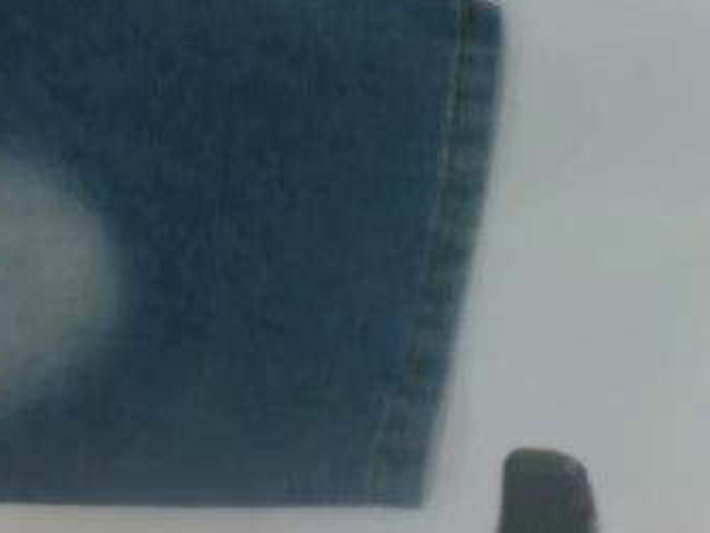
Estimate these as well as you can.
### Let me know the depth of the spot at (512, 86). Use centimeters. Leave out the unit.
46.3

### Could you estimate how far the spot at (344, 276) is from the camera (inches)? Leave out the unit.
17.8

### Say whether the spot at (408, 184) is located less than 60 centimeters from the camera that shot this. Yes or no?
Yes.

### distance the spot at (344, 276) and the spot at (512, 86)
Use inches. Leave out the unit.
3.6

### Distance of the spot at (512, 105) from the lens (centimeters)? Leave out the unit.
46.1

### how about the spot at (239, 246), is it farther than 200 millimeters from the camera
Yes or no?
Yes.

